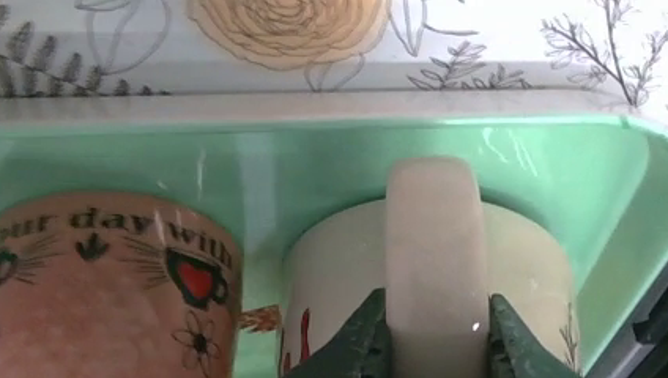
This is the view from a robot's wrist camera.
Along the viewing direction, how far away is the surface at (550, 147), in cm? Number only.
17.6

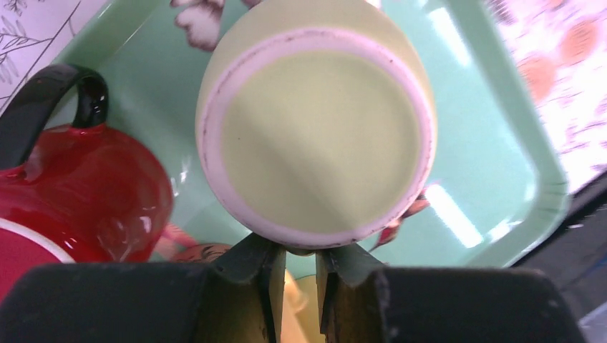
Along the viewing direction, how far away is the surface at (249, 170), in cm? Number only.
7.9

